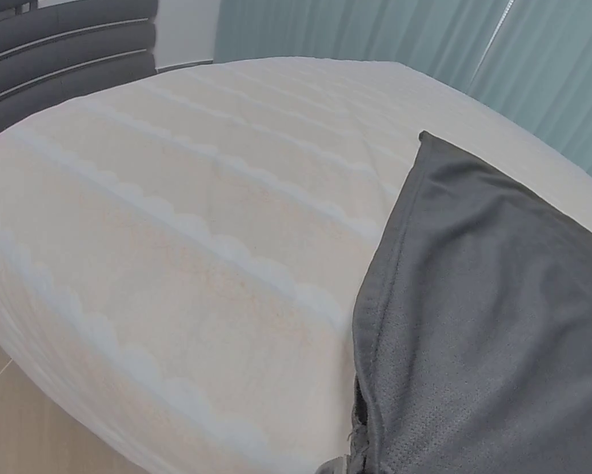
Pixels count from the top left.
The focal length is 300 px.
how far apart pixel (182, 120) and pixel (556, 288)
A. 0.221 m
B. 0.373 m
B
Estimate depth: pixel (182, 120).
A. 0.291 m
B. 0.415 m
A
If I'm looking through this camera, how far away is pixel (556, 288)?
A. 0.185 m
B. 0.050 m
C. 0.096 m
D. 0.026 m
A
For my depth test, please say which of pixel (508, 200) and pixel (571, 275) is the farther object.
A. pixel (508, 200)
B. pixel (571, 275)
A
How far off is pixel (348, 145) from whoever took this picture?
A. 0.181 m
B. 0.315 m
B
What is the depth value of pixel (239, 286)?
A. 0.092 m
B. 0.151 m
B
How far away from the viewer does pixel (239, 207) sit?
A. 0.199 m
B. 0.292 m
A
